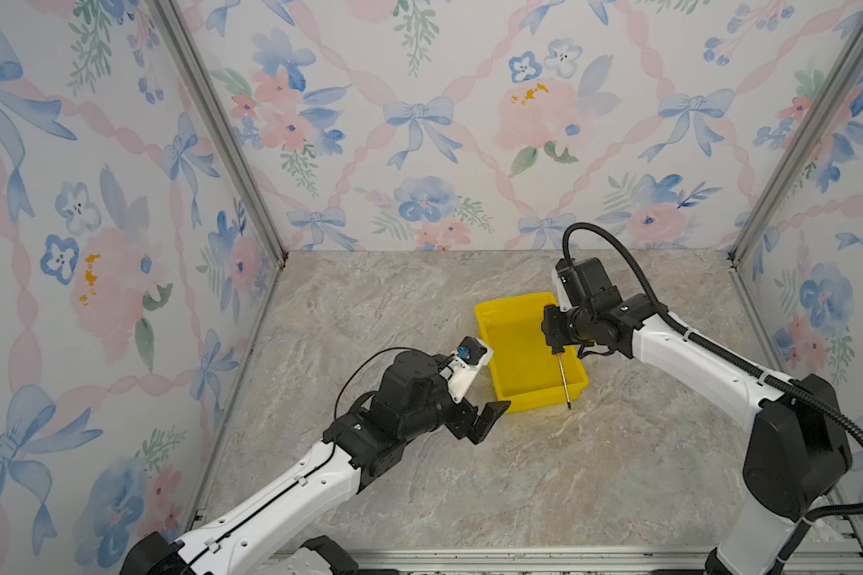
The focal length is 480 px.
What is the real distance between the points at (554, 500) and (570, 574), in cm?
11.7
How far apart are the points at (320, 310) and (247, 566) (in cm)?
72.7
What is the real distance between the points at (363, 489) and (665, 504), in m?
0.554
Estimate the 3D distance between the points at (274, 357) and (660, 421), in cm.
81.3
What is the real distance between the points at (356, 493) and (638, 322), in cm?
40.6
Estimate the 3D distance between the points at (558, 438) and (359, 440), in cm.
46.3
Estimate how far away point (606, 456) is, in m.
0.903
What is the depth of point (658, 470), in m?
0.886
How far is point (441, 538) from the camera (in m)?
0.815
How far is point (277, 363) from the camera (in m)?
1.031
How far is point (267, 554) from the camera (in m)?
0.470
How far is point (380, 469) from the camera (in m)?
0.577
